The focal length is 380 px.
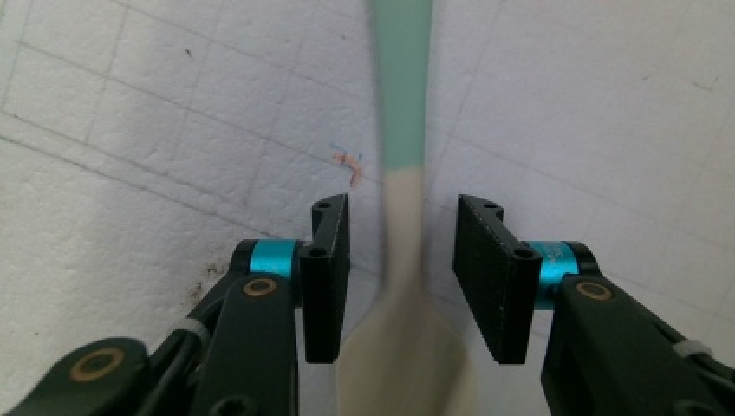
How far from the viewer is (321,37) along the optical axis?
103 mm

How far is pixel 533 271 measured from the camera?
0.217 ft

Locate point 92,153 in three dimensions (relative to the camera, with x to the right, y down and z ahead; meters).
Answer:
(-0.077, -0.015, 0.105)

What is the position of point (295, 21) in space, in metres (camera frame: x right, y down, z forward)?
(-0.019, -0.051, 0.102)

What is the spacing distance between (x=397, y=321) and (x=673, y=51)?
0.354ft

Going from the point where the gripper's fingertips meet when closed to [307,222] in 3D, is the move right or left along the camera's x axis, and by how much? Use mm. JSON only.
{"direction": "left", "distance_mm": 27}

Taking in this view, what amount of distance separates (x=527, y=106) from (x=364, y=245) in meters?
0.06

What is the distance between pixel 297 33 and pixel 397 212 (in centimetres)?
5.6

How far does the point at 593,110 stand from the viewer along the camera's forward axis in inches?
4.18

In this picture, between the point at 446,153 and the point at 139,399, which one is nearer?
the point at 139,399

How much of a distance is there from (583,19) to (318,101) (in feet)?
0.25

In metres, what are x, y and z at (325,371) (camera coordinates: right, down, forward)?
(-0.011, 0.044, 0.101)

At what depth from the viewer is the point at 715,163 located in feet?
0.36

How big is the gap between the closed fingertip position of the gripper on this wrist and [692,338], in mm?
95

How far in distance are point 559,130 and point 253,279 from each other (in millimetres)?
92

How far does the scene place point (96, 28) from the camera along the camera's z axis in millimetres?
101

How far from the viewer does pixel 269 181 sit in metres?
0.11

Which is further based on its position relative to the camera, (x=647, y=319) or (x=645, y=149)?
(x=645, y=149)

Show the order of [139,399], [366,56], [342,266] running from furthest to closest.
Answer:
1. [366,56]
2. [342,266]
3. [139,399]

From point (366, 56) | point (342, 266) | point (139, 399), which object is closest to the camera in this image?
point (139, 399)

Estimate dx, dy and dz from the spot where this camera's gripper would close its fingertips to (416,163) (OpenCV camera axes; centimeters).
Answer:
(0.3, -1.9, -0.9)

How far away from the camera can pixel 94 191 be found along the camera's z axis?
0.346 ft

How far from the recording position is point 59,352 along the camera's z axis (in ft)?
0.36

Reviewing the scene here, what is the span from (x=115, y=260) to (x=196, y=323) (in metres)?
0.06

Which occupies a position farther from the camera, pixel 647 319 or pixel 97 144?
pixel 97 144

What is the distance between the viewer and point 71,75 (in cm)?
10.2

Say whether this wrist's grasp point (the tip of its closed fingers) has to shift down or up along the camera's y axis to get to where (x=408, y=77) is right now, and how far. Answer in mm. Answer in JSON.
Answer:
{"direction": "up", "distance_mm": 43}
